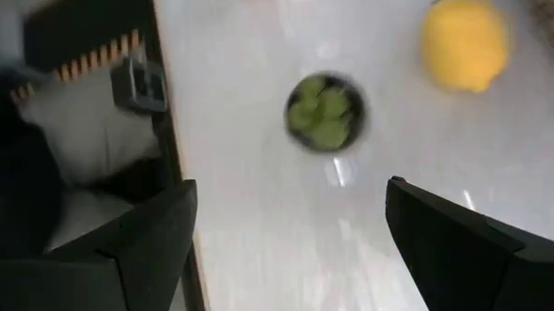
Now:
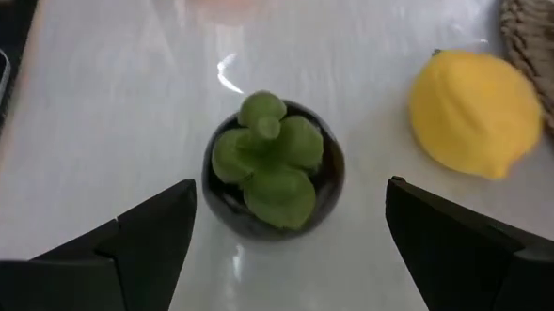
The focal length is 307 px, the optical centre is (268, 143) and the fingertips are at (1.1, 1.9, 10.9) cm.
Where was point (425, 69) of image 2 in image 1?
[427, 16]
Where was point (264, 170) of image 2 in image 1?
[314, 122]
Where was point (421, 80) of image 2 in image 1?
[425, 26]
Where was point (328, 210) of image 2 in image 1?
[358, 133]
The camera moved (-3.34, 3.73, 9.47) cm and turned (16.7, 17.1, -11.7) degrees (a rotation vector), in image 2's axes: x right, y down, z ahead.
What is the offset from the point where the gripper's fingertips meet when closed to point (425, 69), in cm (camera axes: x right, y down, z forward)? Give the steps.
Same point in image 1: (427, 16)
Lens distortion: small
Without the rotation = (427, 16) rotated by (-16.7, -17.1, 11.7) degrees = (328, 140)
Disparity in x = 328 - 425 = -97 px
Pixels from centre = 328 - 268 = 60 px
Depth = (focal length · move right - pixels from centre · move ahead) / disparity = (307 · (-3.34) - 60 · 9.47) / (-97) = (-1025.38 - 568.2) / (-97) = -1593.58 / (-97) = 16.4 cm
Right of the camera ≈ 8.5 cm
Down from the camera ≈ -4.0 cm
Offset = (right, down, depth) - fingertips = (8.5, -4.0, 16.4) - (1.1, 1.9, 10.9) = (7.4, -5.9, 5.5) cm
Between the fingers? no
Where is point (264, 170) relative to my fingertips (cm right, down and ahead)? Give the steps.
Same point in image 1: (314, 122)
Lens distortion: small
Without the rotation = (314, 122) rotated by (-16.7, -17.1, 11.7) degrees = (216, 213)
Disparity in x = 216 - 264 = -48 px
Pixels from centre = 216 - 268 = -52 px
Depth = (focal length · move right - pixels from centre · move ahead) / disparity = (307 · (-3.34) - (-52) · 9.47) / (-48) = (-1025.38 - (-492.44)) / (-48) = -532.94 / (-48) = 11.1 cm
Right of the camera = (x - centre x) · depth / focal length = (264 - 268) · 11.1 / 307 = -0.1 cm
Down from the camera = (y - centre y) · depth / focal length = (170 - 143) · 11.1 / 307 = 1.0 cm
Offset = (right, down, depth) - fingertips = (-0.1, 1.0, 11.1) - (1.1, 1.9, 10.9) = (-1.2, -0.9, 0.2) cm
Between the fingers? maybe
